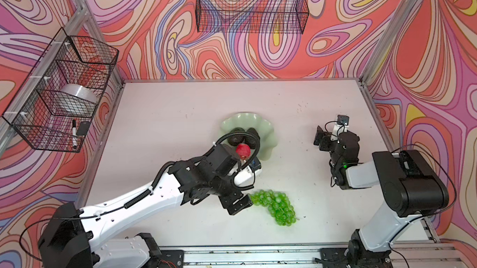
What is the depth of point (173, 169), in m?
0.550
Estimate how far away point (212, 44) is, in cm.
113.0
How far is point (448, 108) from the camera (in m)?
0.792
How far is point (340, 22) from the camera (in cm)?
106.0
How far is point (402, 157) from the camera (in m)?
0.573
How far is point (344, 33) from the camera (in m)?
1.100
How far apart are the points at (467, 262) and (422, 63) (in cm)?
62.4
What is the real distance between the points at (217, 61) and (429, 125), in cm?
85.2
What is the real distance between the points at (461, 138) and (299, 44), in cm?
65.4
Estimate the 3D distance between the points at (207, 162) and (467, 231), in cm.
77.9
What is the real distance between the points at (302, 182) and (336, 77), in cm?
61.9
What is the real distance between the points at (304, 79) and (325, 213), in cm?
65.5
